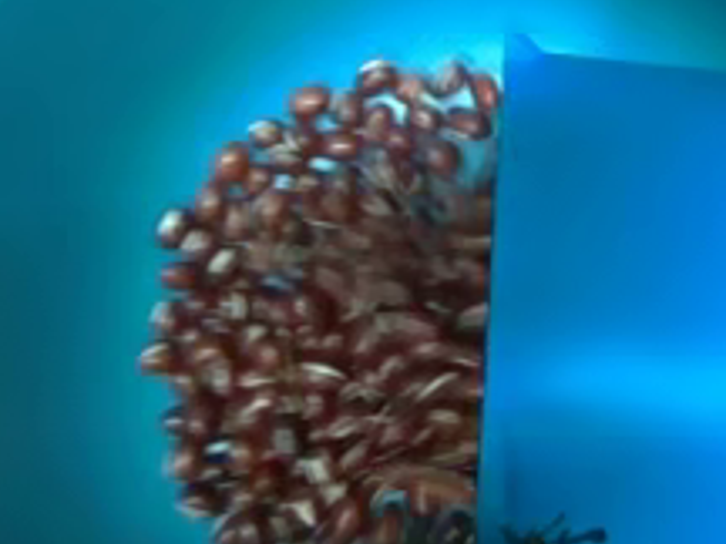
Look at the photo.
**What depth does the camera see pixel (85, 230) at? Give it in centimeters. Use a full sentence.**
Relative to the camera, pixel (85, 230) sits at a depth of 18.9cm.

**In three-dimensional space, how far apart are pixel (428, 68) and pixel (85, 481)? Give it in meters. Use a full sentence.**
Between pixel (428, 68) and pixel (85, 481), the distance is 0.093m.

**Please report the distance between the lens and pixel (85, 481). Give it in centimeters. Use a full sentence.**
The depth of pixel (85, 481) is 19.3cm.

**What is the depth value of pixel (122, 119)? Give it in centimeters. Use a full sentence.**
From the lens, pixel (122, 119) is about 18.4cm away.

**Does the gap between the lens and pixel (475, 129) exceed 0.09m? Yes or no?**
Yes.

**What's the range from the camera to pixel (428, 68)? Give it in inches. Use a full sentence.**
Pixel (428, 68) sits 7.8in from the camera.

